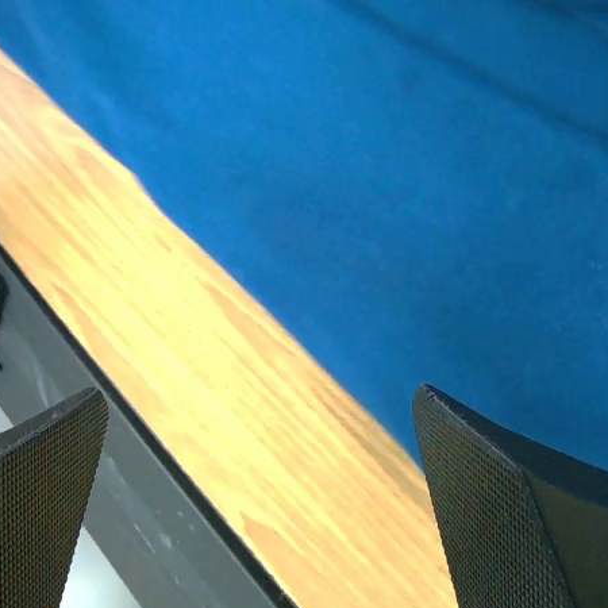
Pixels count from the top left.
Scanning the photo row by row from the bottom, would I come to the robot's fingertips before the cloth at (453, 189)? yes
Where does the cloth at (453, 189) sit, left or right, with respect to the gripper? right
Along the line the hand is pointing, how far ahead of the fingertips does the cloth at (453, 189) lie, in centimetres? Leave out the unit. 6
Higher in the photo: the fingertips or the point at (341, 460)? the fingertips
